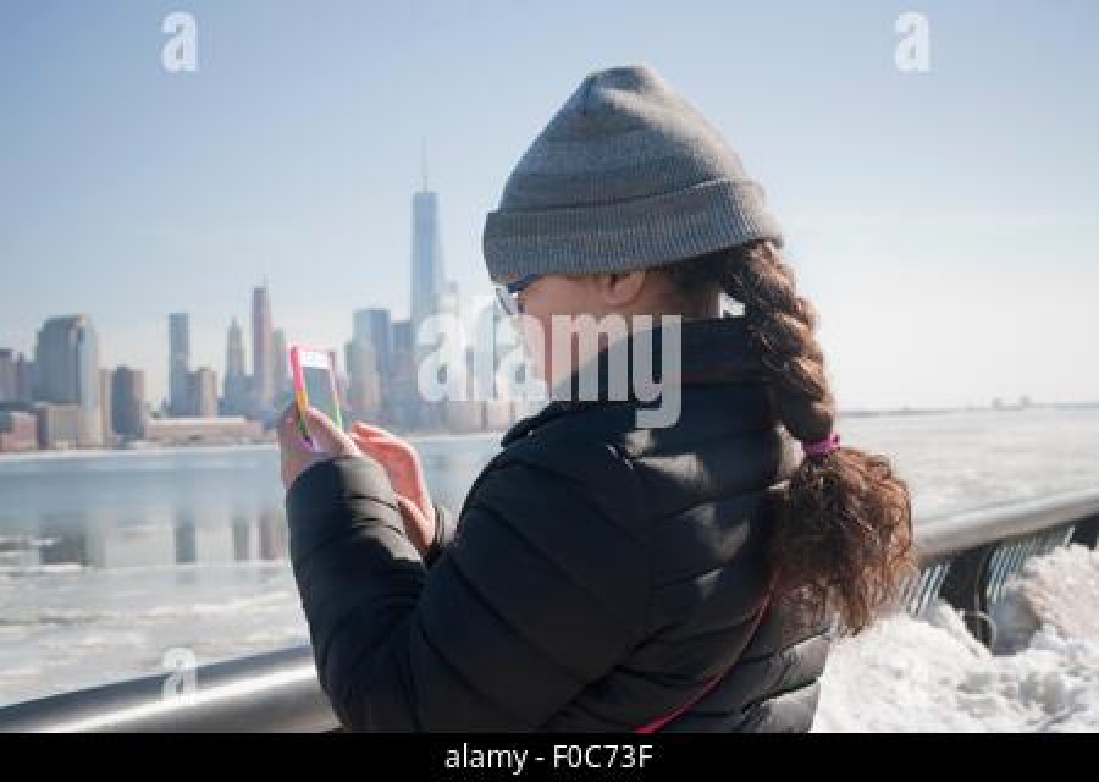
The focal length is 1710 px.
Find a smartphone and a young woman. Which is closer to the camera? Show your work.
Smartphone: pixel (313, 384), depth ≈ 170.8 cm
Young woman: pixel (609, 492), depth ≈ 138.1 cm
Comparison: 138.1 < 170.8
Answer: young woman
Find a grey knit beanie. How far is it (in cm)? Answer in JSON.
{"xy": [623, 186], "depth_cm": 149.2}
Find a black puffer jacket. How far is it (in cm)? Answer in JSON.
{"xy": [570, 573], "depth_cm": 137.6}
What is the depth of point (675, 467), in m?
1.41
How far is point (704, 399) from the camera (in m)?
1.49
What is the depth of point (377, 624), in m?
1.43
